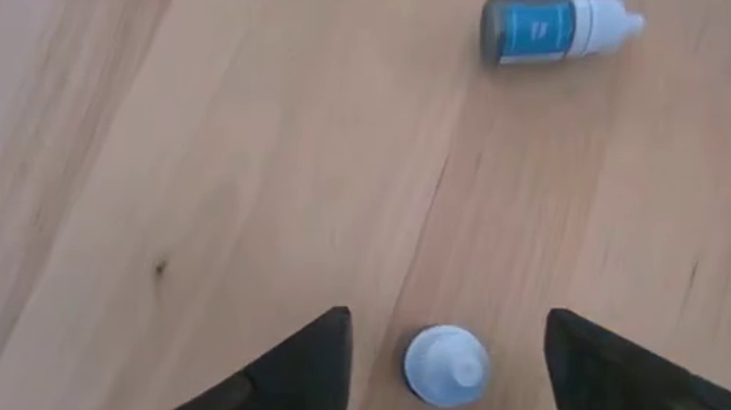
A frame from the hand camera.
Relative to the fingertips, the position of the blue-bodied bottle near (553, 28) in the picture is higher.
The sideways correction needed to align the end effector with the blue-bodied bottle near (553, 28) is 3.1 cm right.
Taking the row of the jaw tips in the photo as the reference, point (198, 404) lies below it.
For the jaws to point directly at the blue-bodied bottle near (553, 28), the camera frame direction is up.
